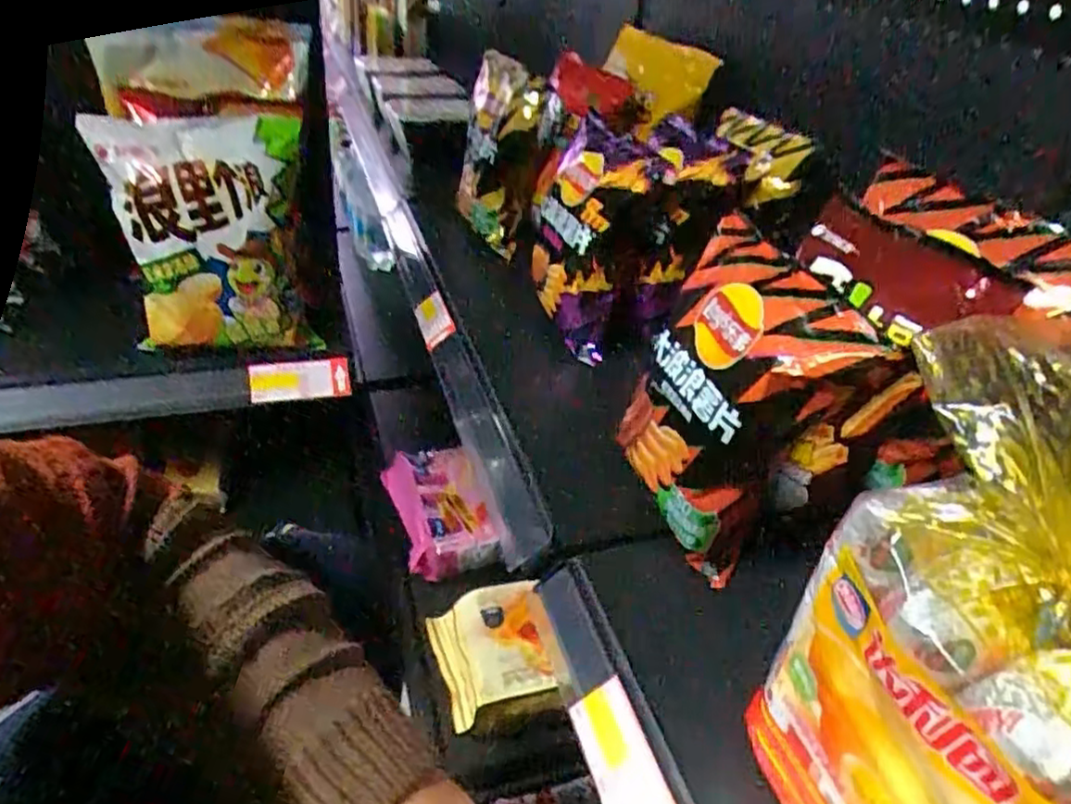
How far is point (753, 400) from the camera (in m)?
0.442
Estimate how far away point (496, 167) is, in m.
0.898
